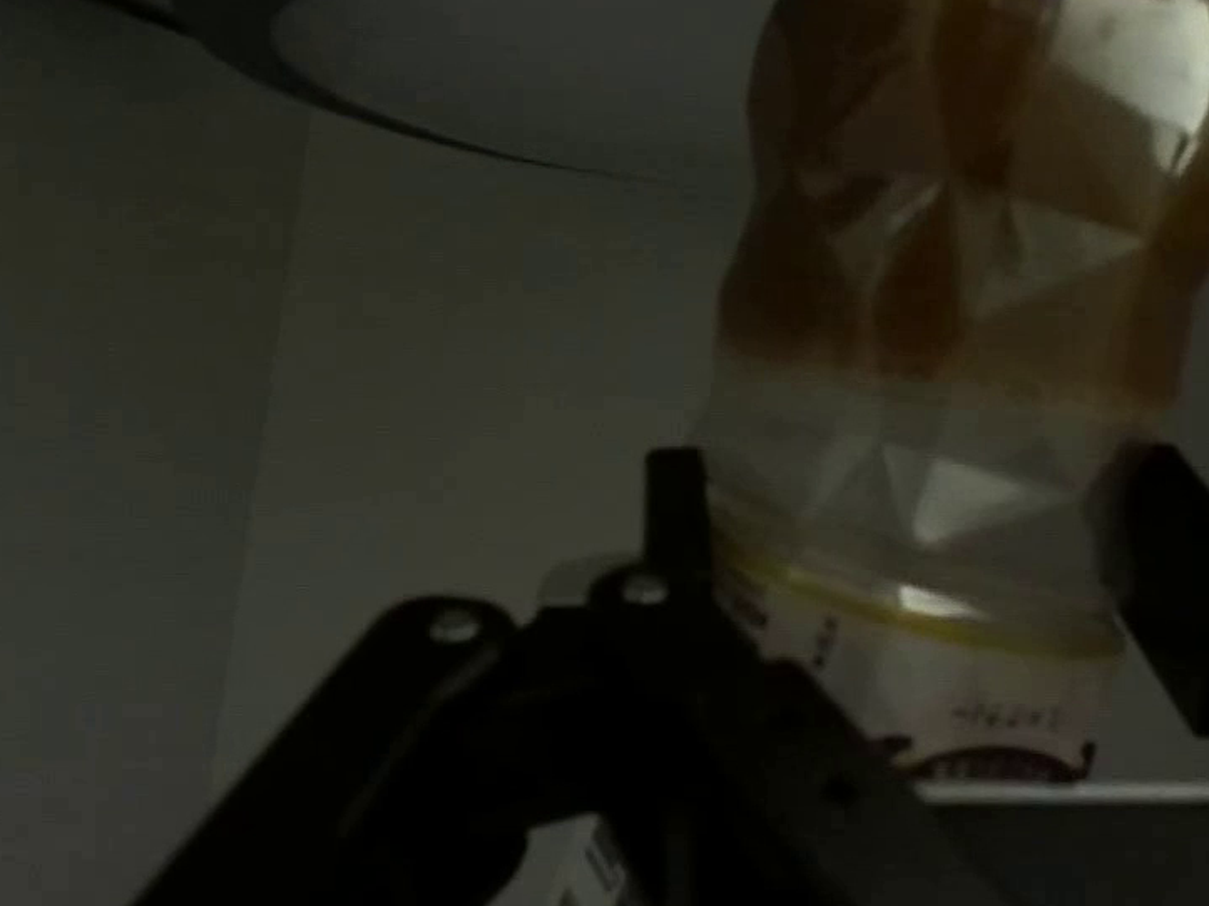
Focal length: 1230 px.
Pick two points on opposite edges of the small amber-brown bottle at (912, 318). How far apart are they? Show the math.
True size ≈ 6.1 cm
Opposite edges: (732, 262), (1172, 399)
Apparent size = √((1172 - 732)² + (399 - 262)²) = 461 px
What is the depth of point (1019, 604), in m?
0.147
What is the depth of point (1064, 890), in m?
0.086
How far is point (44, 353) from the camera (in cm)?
35.0
